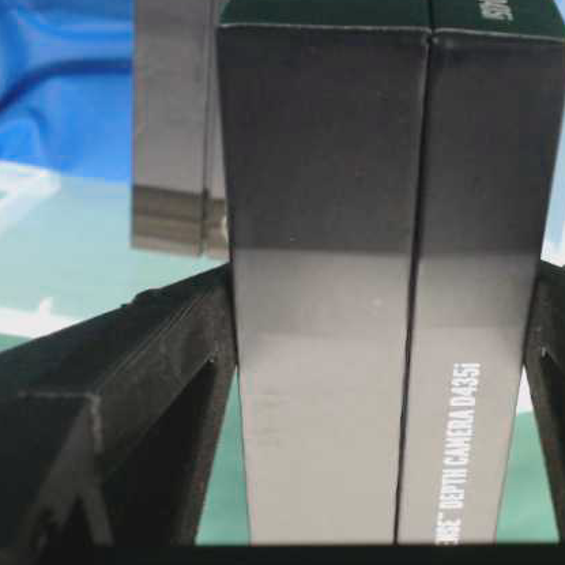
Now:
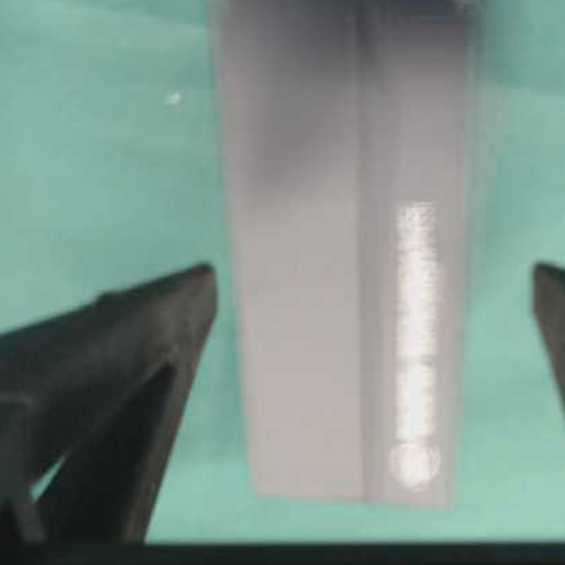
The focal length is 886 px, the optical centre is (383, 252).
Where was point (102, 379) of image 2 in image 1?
on the gripper
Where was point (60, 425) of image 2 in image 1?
on the gripper
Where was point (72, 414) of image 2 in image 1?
on the gripper
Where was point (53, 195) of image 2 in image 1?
hidden
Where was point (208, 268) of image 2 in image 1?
on the gripper
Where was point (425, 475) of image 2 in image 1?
out of view
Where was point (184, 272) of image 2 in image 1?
on the gripper
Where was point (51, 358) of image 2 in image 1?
on the gripper
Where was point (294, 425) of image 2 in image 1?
out of view
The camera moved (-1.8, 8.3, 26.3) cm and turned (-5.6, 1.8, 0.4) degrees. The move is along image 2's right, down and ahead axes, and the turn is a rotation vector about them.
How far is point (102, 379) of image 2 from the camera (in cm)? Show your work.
Same point in image 1: it moves with the camera, so can't triangulate
Depth by eye ≈ 10.9 cm
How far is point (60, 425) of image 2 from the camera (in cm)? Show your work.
Same point in image 1: it moves with the camera, so can't triangulate
Depth by eye ≈ 9.8 cm
